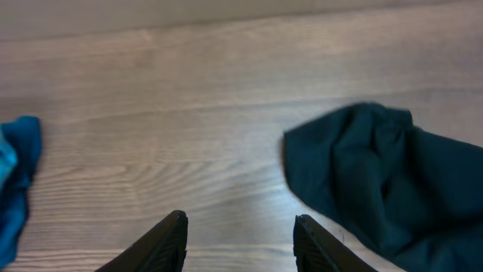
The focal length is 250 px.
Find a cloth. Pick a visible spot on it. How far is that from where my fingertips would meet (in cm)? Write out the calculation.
Where the fingertips would meet: pixel (239, 223), depth ≈ 9.5 cm
Cloth: pixel (388, 177), depth ≈ 34.6 cm
Ahead = object depth - fingertip depth = 34.6 - 9.5 = 25.1 cm
Right of the fingertips ≈ 20.8 cm
Down from the fingertips ≈ 2.4 cm
Distance = sqrt(ahead^2 + right^2 + down^2) = sqrt(25.1^2 + 20.8^2 + 2.4^2) = 32.7 cm
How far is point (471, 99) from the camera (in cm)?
37.0
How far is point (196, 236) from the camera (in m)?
0.352
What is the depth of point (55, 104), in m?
0.425
